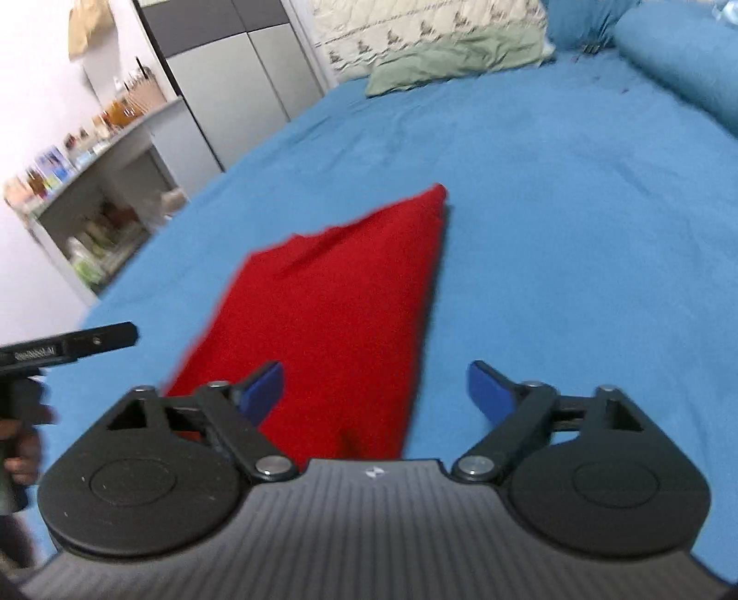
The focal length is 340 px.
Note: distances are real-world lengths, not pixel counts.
1. Checking: how far is the spot at pixel (336,59) from the spot at pixel (132,107)? Tell me briefly.
It comes to 34.9 inches.
2. what is distance between the spot at pixel (654,360) and the spot at pixel (430,424)
Tell me briefly.
My estimate is 6.4 inches.
3. the spot at pixel (336,59) or the spot at pixel (654,360) nearer to camera
Tell me briefly.
Looks like the spot at pixel (654,360).
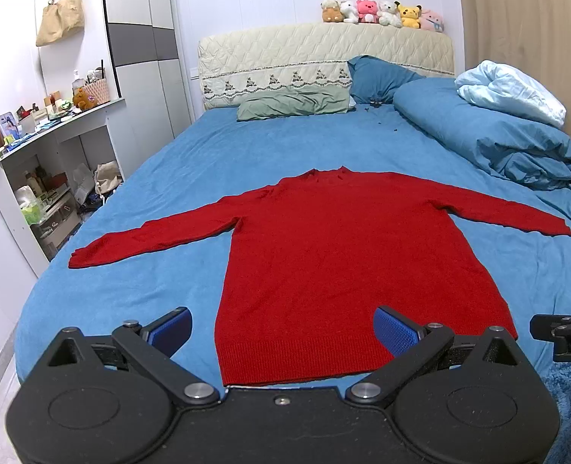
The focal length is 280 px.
4. Checking: how far is the spot at pixel (249,38) from the spot at pixel (114,155)? Tell me briefly.
It comes to 46.0 inches.
5. what is distance between the spot at pixel (243,116) and the spot at pixel (510,312)
Tell me briefly.
My estimate is 56.2 inches.
6. the spot at pixel (114,155) or the spot at pixel (252,13) nearer to camera
Tell me briefly.
Looks like the spot at pixel (114,155).
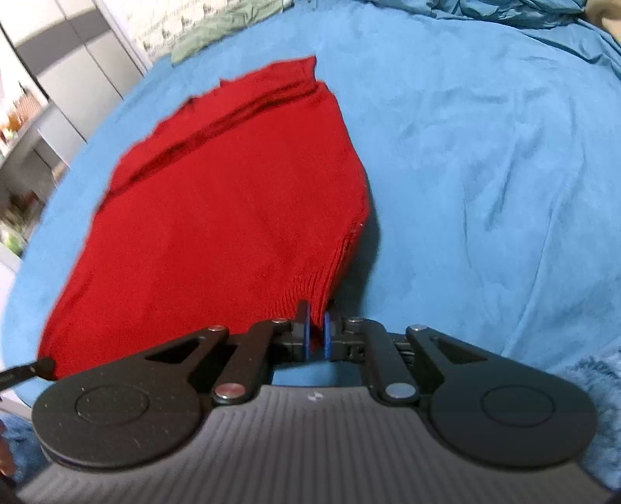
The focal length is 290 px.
7. Checking: how far is the spot at pixel (437,321) from the spot at pixel (389,93)? Tell me briefly.
It comes to 10.5 inches.
8. what is distance between the spot at pixel (328,114) and the spot at pixel (141,430)
Tell me briefly.
My estimate is 12.6 inches.
9. the spot at pixel (486,103) or the spot at pixel (141,430) nearer to camera
Tell me briefly.
Looks like the spot at pixel (141,430).
